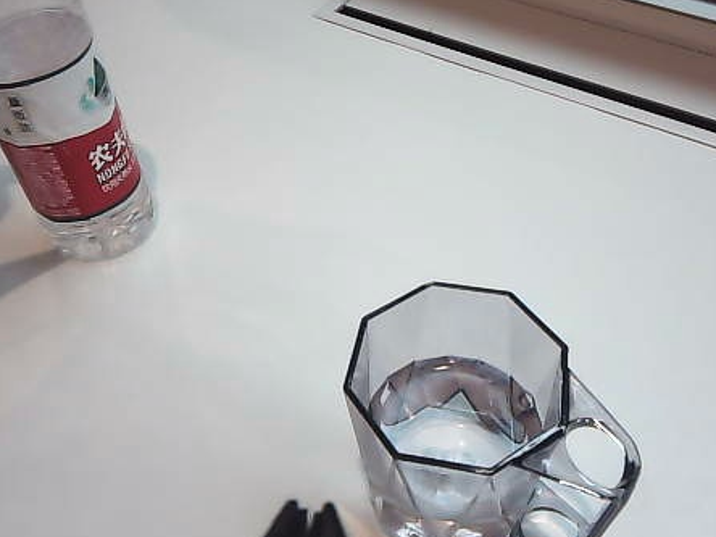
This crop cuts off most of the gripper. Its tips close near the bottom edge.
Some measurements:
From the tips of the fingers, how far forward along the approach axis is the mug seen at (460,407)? Close to 0.188 metres.
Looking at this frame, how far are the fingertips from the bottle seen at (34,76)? 0.318 metres.
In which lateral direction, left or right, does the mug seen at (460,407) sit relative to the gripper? Right for the mug seen at (460,407).
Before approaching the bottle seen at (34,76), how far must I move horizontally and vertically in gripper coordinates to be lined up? You'd move 0.160 metres to the left and 0.030 metres down.
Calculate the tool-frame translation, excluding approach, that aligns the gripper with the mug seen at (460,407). To center the mug seen at (460,407) on the tool axis, the gripper moves 0.041 metres to the right and 0.156 metres down.
